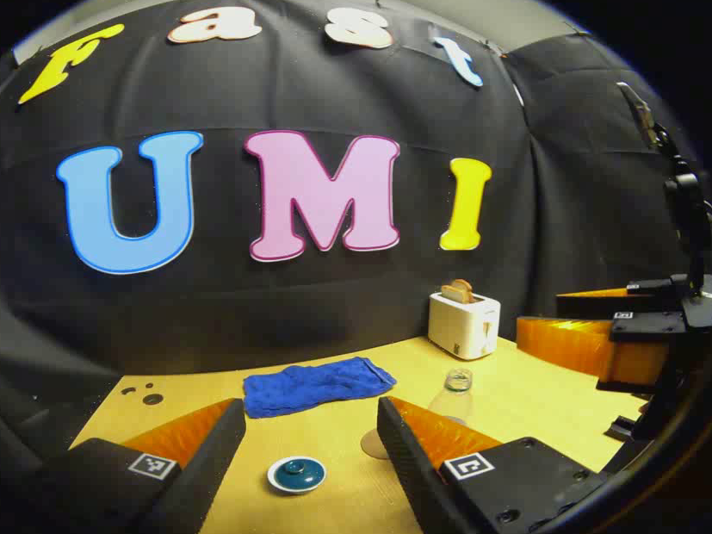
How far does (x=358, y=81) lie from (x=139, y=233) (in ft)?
2.081

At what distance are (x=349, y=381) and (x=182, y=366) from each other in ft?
1.428

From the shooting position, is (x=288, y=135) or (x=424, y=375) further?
(x=424, y=375)

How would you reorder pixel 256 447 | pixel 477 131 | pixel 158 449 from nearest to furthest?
pixel 158 449, pixel 256 447, pixel 477 131

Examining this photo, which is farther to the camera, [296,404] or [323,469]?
[296,404]

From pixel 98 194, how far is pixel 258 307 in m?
0.466

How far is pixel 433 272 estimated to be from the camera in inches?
30.05

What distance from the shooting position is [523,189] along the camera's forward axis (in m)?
0.782

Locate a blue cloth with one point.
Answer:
(316, 386)

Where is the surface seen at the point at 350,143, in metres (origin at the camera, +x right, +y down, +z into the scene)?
(0.000, -0.313, 0.554)

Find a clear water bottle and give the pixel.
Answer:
[456, 391]

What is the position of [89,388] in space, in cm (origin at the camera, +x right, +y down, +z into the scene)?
(-70.8, 38.6, 39.9)

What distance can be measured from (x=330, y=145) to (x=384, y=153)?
0.133 meters

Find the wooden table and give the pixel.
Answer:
(527, 400)

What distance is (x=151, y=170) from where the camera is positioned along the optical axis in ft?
1.283

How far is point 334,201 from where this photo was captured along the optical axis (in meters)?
0.580

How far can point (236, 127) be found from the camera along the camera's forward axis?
448mm

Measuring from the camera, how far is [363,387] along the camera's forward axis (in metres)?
0.555

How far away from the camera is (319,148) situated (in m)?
0.531

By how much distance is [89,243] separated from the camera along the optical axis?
34.9 centimetres

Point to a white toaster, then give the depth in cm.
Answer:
(464, 323), 64.2 cm
